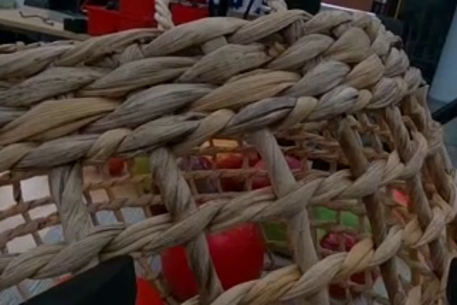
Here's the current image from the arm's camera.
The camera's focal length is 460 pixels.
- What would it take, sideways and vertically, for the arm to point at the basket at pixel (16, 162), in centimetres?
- left by 6.8 cm, up by 2.7 cm
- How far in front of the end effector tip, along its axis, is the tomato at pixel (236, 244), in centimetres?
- around 22.2 cm
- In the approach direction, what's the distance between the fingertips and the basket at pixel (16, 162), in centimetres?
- around 0.9 cm
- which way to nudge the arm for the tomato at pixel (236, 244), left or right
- left
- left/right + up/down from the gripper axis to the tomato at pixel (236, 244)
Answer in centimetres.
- left by 2.7 cm, down by 9.5 cm
